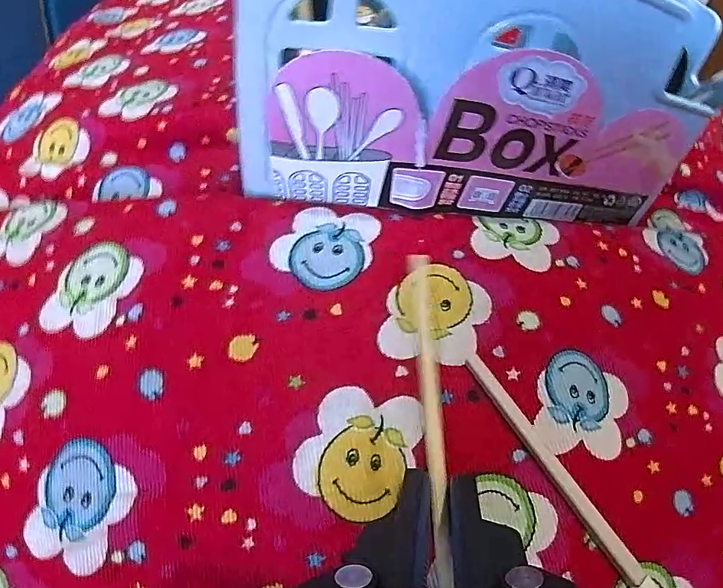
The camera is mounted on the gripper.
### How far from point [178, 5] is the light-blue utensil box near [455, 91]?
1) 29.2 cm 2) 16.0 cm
1) 29.2 cm

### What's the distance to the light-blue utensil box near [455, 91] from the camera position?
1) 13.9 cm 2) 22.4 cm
1) 13.9 cm

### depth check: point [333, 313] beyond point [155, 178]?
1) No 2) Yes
1) No

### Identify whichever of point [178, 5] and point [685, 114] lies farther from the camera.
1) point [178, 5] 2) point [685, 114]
1) point [178, 5]

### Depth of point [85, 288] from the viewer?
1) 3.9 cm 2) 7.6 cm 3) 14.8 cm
3) 14.8 cm

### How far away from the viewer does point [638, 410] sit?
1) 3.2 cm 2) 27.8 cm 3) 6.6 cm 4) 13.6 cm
4) 13.6 cm

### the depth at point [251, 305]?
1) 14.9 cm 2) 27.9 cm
1) 14.9 cm

